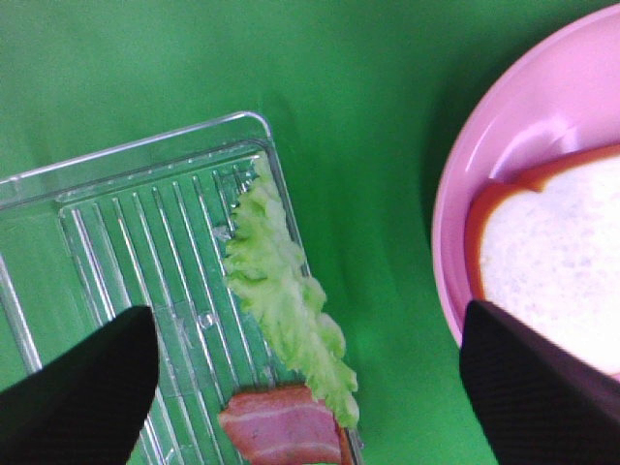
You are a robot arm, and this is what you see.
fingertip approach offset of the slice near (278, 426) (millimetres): 100
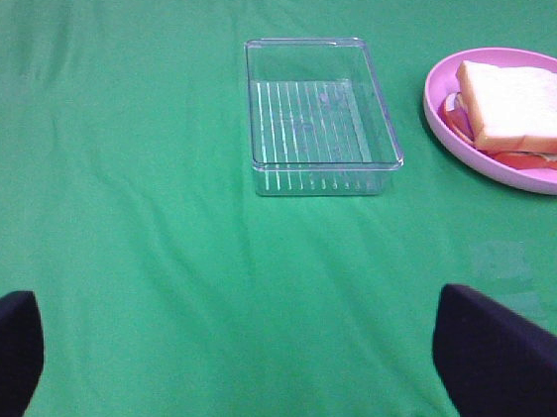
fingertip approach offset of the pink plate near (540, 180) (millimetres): 314
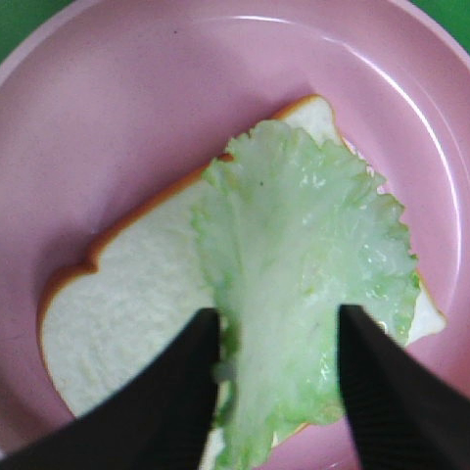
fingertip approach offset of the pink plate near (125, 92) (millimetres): 71
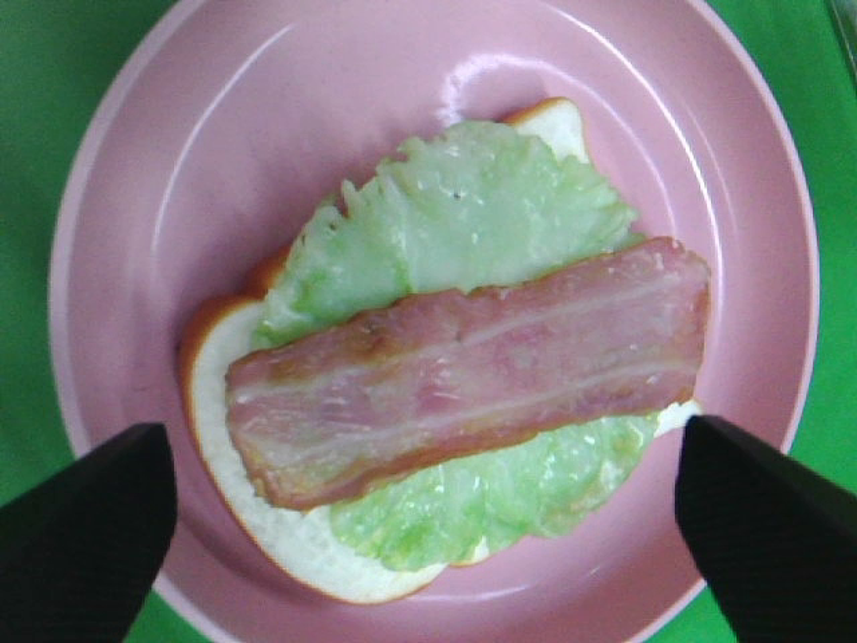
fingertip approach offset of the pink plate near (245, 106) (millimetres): 71
